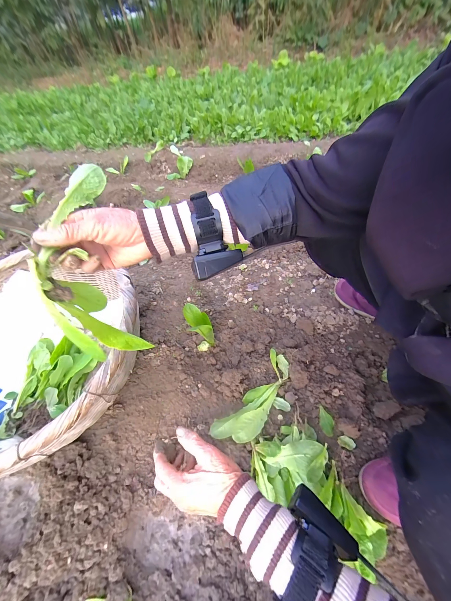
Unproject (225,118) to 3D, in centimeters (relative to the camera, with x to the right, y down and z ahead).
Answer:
(-0.1, -111.9, 136.9)

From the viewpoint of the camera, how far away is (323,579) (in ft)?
0.617

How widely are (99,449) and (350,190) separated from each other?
603mm

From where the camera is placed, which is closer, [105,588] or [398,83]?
[105,588]

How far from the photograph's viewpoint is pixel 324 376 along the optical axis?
1.617ft

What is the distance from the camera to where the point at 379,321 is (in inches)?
11.00

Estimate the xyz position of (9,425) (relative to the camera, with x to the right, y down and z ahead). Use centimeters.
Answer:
(-43.0, 25.0, 44.2)

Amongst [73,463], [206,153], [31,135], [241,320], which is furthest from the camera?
[31,135]

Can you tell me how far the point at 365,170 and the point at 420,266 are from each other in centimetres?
10.6

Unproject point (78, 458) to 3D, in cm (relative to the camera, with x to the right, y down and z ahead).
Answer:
(-28.4, 30.4, 42.8)

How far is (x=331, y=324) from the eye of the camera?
563mm

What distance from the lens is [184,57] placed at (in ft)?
5.969

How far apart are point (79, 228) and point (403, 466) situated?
0.365 metres

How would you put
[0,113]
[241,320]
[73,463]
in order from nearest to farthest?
[73,463], [241,320], [0,113]

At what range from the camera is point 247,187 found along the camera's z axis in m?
0.270

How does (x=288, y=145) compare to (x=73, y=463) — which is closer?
(x=73, y=463)

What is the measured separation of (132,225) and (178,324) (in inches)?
15.54

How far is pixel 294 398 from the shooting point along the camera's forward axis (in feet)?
1.511

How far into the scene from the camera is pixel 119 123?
1.423 meters

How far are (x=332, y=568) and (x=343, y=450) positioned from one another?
25.0 cm

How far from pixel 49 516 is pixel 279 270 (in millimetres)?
704

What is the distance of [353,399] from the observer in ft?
1.525

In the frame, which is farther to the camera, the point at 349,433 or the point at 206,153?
the point at 206,153
